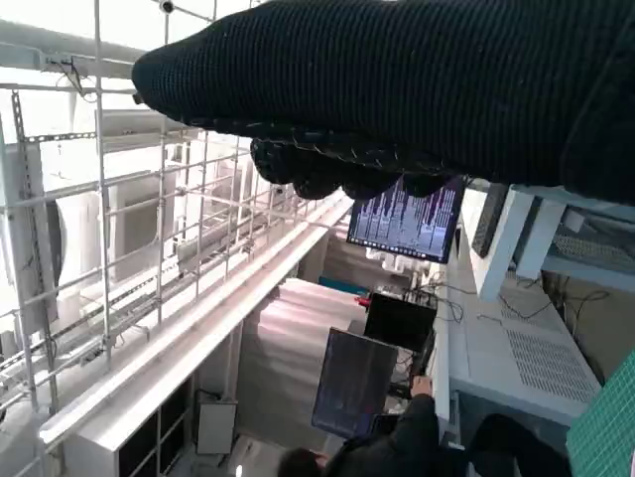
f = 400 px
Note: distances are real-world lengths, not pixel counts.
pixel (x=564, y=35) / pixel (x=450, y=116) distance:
1.6 centimeters
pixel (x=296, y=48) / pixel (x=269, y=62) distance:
0.5 centimeters
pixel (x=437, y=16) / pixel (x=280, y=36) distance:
2.4 centimeters
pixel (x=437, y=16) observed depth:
5.7 centimeters
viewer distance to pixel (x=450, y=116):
5.7 centimeters
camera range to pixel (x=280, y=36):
6.3 centimeters
